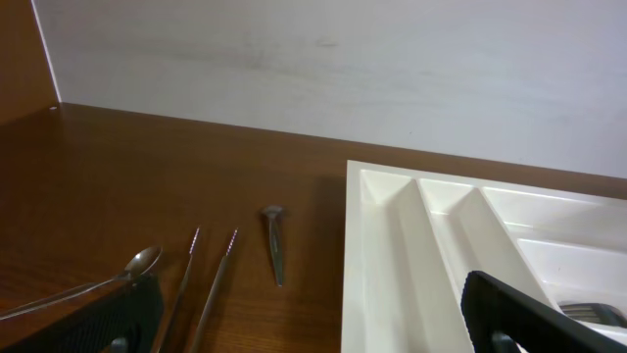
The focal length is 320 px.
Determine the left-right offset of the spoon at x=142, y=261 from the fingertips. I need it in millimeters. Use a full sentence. Lining my fingers up with the spoon at x=142, y=261 takes a sideways move of 166 mm left.
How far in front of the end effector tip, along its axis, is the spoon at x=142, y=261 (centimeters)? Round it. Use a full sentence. The along-axis distance from the fingertips to the spoon at x=142, y=261 works out to 17 cm.
